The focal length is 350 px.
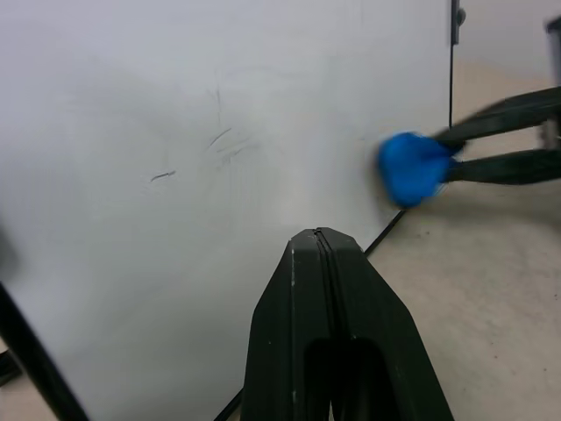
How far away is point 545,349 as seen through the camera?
0.146m

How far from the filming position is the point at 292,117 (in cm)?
12.9

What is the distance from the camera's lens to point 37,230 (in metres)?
0.074

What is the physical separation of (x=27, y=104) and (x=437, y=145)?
0.567ft

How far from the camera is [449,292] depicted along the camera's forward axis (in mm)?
174

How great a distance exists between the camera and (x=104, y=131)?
0.267 feet

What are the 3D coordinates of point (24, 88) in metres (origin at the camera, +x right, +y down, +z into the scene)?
(-0.052, -0.025, 0.069)

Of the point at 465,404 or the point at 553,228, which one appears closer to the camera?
the point at 465,404

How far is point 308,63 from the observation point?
0.131 m

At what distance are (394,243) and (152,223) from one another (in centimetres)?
15.3

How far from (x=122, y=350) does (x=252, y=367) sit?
0.048m

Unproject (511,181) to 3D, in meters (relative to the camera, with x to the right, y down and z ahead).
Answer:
(0.124, -0.017, 0.183)

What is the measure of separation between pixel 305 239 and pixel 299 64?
72mm

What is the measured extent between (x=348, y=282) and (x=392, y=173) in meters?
0.123

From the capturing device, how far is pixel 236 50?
0.107 meters

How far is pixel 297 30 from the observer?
0.124m

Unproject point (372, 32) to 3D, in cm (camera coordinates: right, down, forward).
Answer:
(4.3, -8.4, 16.0)

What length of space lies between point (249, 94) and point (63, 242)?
6.9 centimetres

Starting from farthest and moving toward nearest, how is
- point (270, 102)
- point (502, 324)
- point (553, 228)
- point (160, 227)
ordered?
point (553, 228)
point (502, 324)
point (270, 102)
point (160, 227)

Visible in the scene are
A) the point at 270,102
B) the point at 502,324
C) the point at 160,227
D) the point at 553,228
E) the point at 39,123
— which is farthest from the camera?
the point at 553,228

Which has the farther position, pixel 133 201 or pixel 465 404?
pixel 465 404

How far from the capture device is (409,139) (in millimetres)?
173

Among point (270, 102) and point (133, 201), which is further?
point (270, 102)
